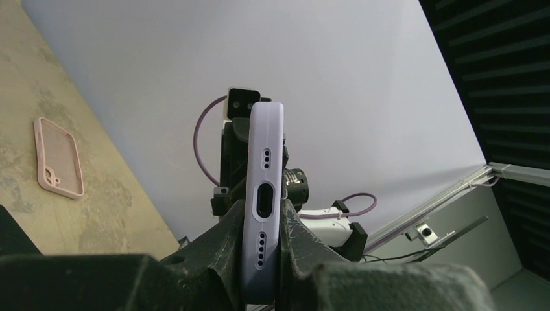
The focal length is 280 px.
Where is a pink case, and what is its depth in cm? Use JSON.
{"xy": [59, 172], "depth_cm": 46.5}
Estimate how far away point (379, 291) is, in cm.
3.1
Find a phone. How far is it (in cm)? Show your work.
Location: (264, 173)
Edge pixels: (245, 202), (280, 203)
Apparent span = sqrt((280 - 245)^2 + (203 - 202)^2) = 35 px
Real span: about 1.2 cm
Depth = focal length * real span / apparent span = 280 * 1.2 / 35 = 9.6 cm
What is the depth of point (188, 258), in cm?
7.2
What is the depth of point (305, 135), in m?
0.793
